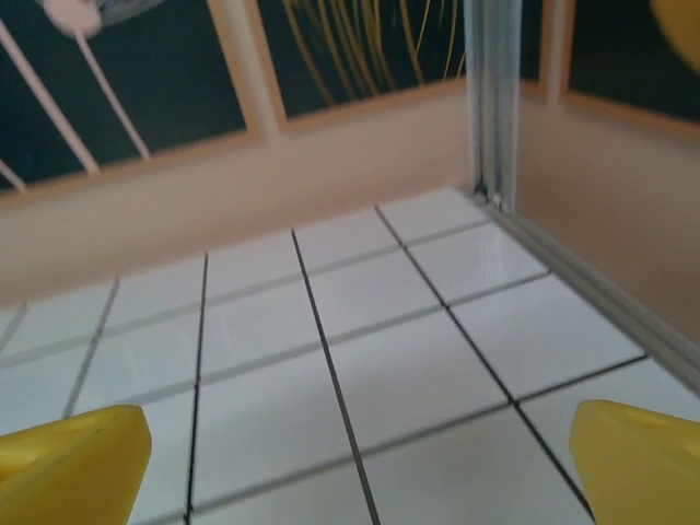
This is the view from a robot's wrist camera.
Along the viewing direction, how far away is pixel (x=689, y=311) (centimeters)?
approx. 30.1 cm
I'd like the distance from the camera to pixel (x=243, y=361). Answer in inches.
approx. 13.2 in
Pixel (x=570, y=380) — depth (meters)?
approx. 0.266 m
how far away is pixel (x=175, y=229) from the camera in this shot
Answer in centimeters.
approx. 48.7 cm
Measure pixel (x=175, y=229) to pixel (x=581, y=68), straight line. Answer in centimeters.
approx. 43.3 cm
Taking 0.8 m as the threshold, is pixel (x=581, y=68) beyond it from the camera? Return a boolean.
false
